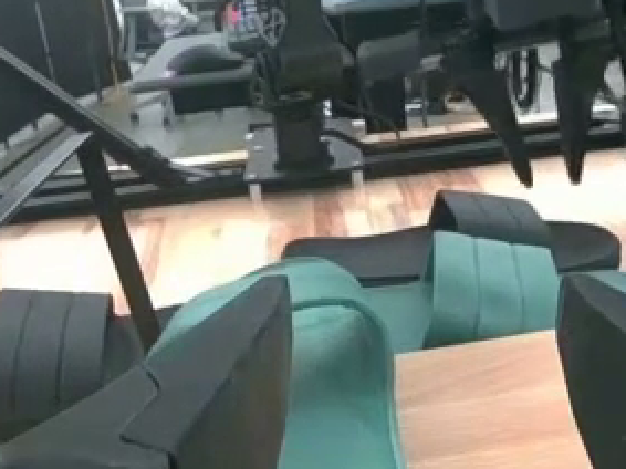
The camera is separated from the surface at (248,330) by 0.09 meters.
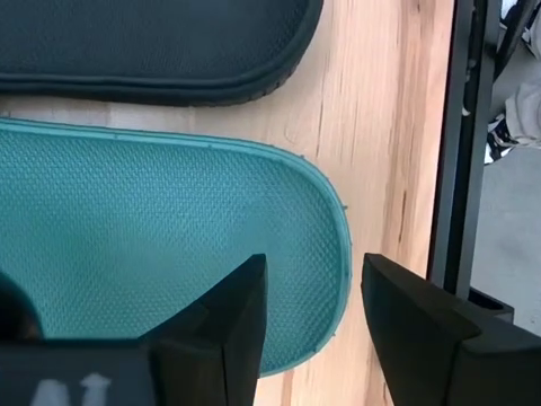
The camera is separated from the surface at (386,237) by 0.14 meters.
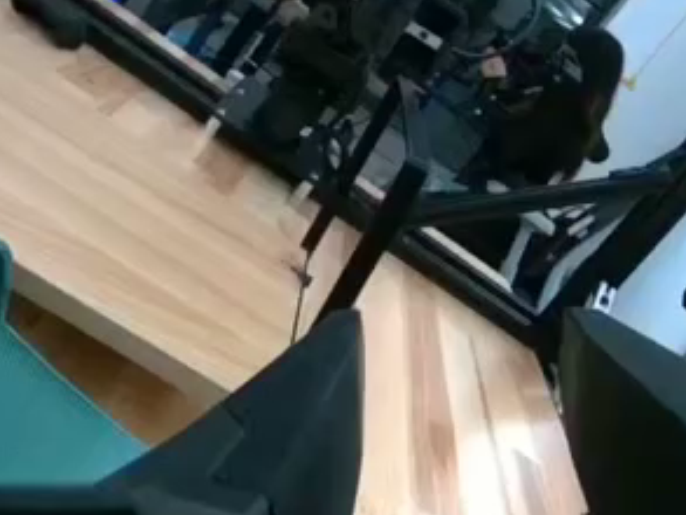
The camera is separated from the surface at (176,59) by 0.79 meters.
